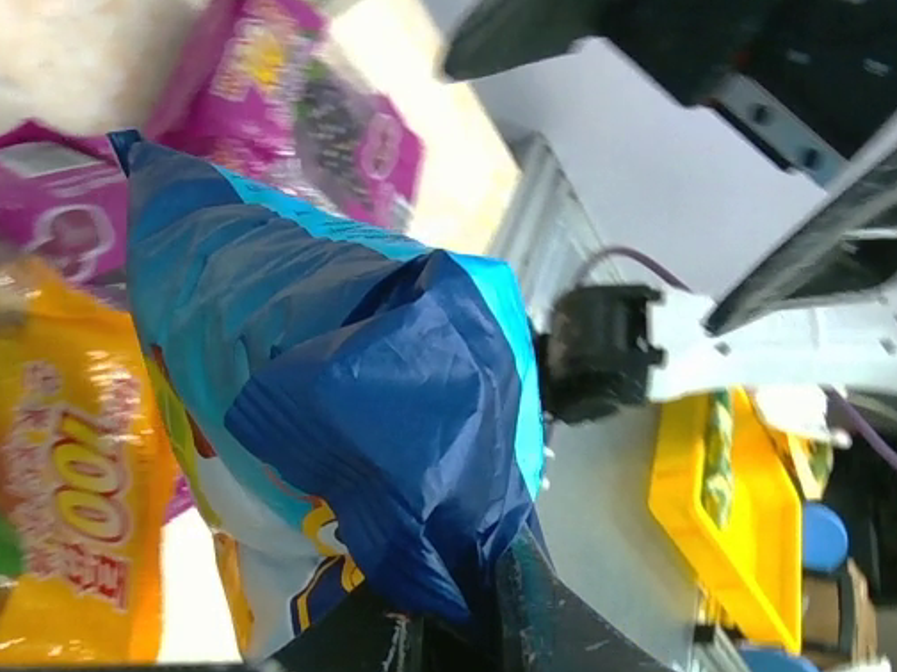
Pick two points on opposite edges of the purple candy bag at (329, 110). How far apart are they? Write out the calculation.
Real span ≈ 15.5 cm
Edges: (182, 52), (420, 146)
Apparent span = sqrt((420 - 182)^2 + (146 - 52)^2) = 256 px
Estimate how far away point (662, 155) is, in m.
0.76
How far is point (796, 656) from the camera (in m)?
0.99
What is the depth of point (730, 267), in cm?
84.3
